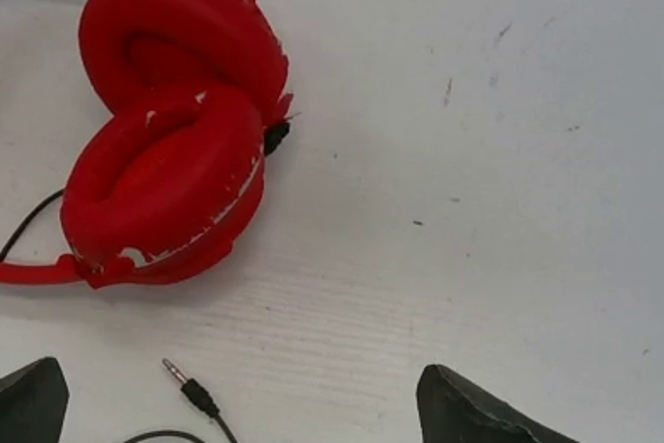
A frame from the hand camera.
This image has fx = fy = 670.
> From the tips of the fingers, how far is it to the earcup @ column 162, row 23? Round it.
17 cm
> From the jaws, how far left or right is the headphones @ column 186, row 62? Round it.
3 cm to the left
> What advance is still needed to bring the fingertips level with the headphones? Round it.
17 cm
